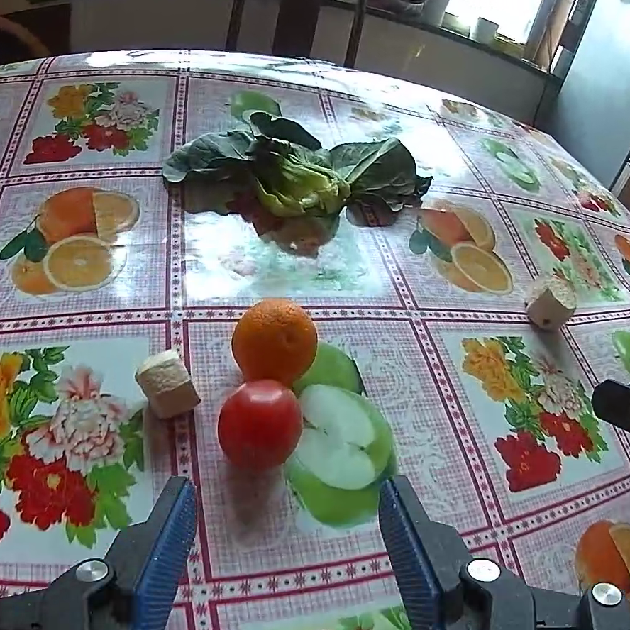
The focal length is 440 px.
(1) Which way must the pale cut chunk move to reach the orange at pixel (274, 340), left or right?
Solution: right
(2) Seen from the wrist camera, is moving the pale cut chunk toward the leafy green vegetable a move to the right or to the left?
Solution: right
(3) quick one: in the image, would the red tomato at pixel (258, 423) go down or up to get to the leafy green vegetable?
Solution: up
